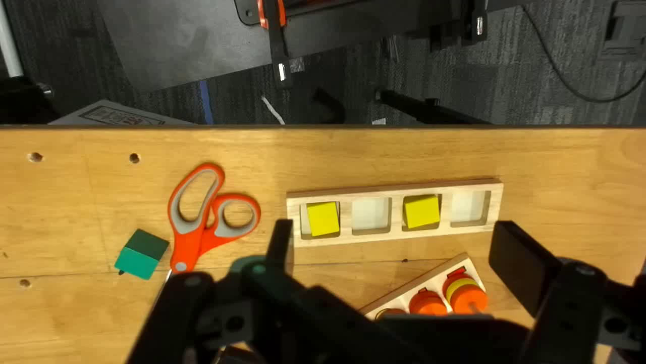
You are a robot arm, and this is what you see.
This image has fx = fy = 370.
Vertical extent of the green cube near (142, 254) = 33 millimetres
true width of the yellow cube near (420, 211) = 34 millimetres
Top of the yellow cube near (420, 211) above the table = 19 millimetres
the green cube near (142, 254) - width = 31 millimetres
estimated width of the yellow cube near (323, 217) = 28 millimetres
